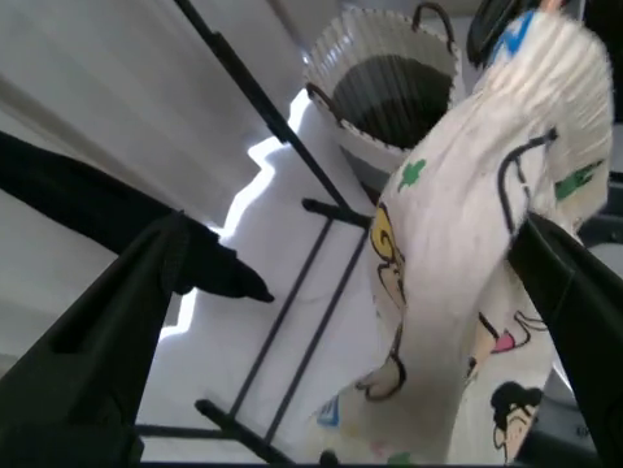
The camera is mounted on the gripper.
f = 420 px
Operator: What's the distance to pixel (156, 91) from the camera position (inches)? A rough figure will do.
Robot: about 47 in
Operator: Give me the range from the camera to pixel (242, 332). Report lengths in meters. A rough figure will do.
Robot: about 1.37 m
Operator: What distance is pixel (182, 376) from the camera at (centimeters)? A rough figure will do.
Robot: about 137 cm
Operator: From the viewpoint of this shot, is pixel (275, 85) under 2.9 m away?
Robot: yes
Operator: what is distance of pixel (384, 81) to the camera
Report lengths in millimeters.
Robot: about 1304 mm
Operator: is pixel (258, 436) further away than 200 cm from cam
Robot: no
